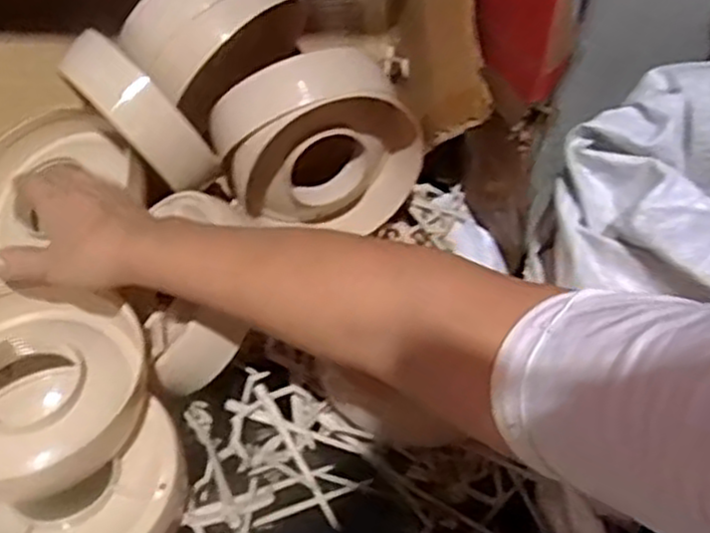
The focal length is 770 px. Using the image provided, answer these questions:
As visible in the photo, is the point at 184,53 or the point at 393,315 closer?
the point at 393,315

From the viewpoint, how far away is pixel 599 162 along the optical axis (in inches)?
20.90

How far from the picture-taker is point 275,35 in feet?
2.221

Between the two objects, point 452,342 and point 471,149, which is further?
point 471,149

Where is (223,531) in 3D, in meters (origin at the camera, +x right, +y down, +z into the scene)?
(-0.088, 0.177, 0.516)

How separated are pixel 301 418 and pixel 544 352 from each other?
0.306m

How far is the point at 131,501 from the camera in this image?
49.9 centimetres

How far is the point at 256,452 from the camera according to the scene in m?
0.579

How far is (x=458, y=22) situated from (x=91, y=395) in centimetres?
40.7

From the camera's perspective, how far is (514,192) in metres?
0.718

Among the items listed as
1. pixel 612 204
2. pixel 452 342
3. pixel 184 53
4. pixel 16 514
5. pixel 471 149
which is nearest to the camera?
pixel 452 342

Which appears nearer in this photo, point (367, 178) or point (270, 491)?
point (270, 491)

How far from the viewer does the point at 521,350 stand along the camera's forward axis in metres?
0.313

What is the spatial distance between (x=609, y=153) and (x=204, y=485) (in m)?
0.372

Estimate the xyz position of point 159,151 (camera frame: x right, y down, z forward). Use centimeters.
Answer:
(-15.0, -8.8, 58.8)

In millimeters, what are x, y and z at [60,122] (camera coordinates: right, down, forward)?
(-259, -127, 668)

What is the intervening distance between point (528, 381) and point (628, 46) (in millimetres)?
438

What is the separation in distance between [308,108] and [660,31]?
29.1 centimetres

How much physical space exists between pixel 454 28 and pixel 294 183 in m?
0.184

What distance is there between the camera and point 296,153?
629 millimetres

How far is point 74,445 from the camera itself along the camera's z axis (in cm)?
52.4

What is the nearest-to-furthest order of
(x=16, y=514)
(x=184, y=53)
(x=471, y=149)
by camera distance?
(x=16, y=514) → (x=184, y=53) → (x=471, y=149)

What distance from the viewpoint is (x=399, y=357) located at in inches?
14.44
